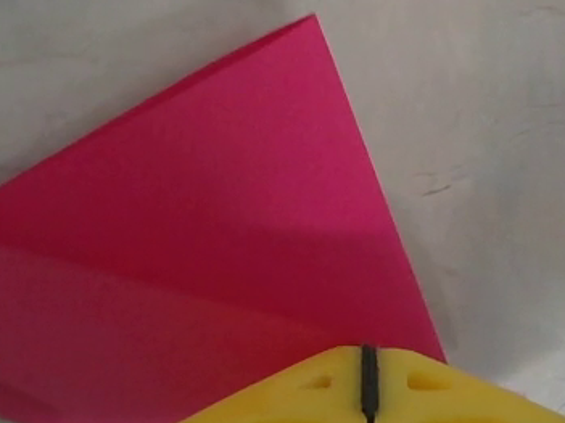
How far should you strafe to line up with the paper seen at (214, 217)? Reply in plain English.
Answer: Compared with the fingertips, the paper seen at (214, 217) sits off to the side by 2.7 centimeters left.
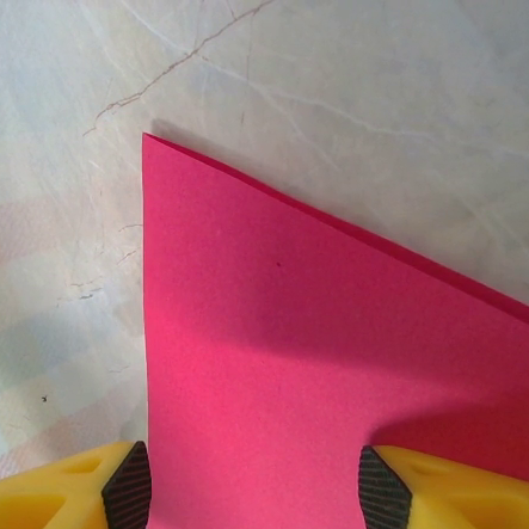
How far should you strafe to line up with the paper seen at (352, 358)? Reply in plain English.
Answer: Compared with the fingertips, the paper seen at (352, 358) sits off to the side by 1.7 centimeters right.
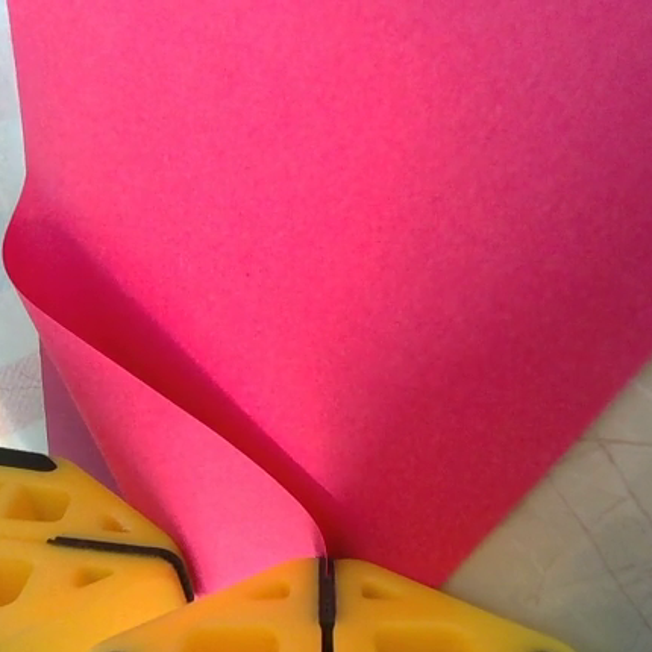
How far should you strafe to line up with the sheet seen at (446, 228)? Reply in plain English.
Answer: Compared with the fingertips, the sheet seen at (446, 228) sits off to the side by 1.1 centimeters right.
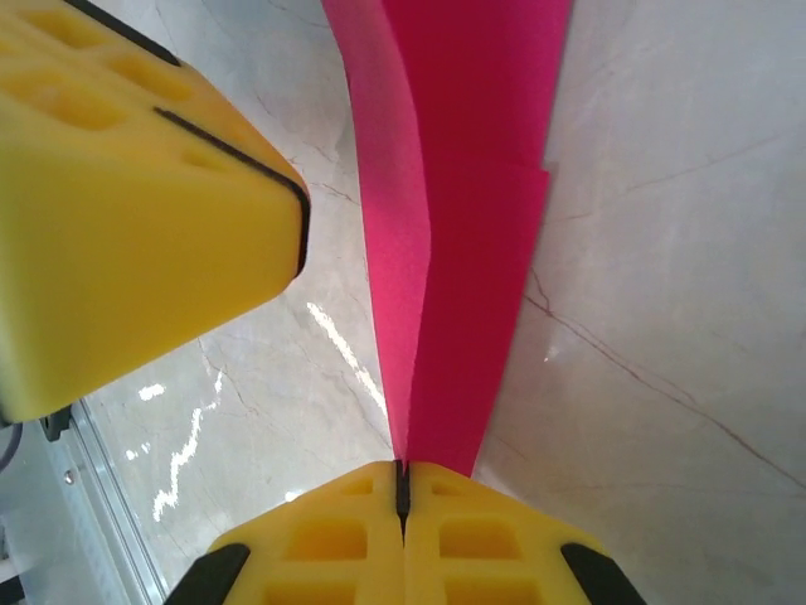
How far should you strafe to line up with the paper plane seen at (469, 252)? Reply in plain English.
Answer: Compared with the fingertips, the paper plane seen at (469, 252) sits off to the side by 1.1 centimeters right.
